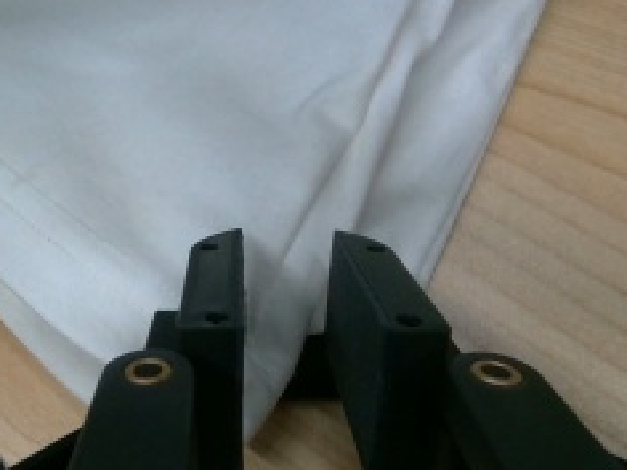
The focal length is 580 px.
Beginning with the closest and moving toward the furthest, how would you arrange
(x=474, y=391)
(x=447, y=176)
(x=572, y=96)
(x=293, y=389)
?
1. (x=474, y=391)
2. (x=293, y=389)
3. (x=447, y=176)
4. (x=572, y=96)

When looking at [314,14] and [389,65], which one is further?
[314,14]

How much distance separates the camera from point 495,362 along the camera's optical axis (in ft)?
0.24

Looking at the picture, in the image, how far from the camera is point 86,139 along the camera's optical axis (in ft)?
0.47

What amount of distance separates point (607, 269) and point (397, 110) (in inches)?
2.12

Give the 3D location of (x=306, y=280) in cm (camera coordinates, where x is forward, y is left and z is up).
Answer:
(10.3, 0.2, -0.8)

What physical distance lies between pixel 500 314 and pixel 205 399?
0.237 feet

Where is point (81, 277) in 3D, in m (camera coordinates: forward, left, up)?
(0.112, 0.047, -0.009)

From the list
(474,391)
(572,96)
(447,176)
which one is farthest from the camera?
(572,96)

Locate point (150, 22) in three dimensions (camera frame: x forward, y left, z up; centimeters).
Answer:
(16.8, 4.9, 6.4)

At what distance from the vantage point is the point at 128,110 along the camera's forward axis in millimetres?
149

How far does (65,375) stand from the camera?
0.11 metres

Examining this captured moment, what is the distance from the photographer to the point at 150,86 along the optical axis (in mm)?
154

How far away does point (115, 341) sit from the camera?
102 mm

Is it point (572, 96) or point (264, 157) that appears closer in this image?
point (264, 157)

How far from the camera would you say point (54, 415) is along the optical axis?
0.369 feet

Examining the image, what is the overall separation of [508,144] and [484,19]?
0.03m

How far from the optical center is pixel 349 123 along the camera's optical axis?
0.13 meters

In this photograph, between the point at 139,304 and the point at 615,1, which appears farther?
the point at 615,1

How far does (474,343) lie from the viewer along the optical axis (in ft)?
0.40

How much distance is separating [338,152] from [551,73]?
0.07 m

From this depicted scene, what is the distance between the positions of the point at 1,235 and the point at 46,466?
0.260 ft

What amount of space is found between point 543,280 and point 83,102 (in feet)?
0.40
